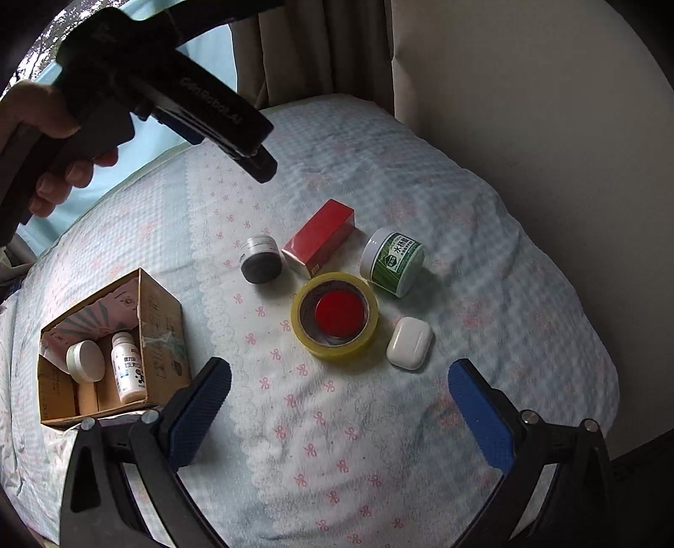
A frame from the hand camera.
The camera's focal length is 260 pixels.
What's the distance from my viewpoint to the yellow tape roll at pixel (300, 312)?
(A) 146 mm (B) 279 mm
Answer: (B) 279 mm
how wide the yellow tape roll at pixel (300, 312) is?
(A) 140 mm (B) 95 mm (C) 205 mm
Answer: (B) 95 mm
Find the distance between the red box at pixel (316, 240) and the cardboard box at pixel (134, 303).
(A) 277 mm (B) 452 mm
Answer: (A) 277 mm
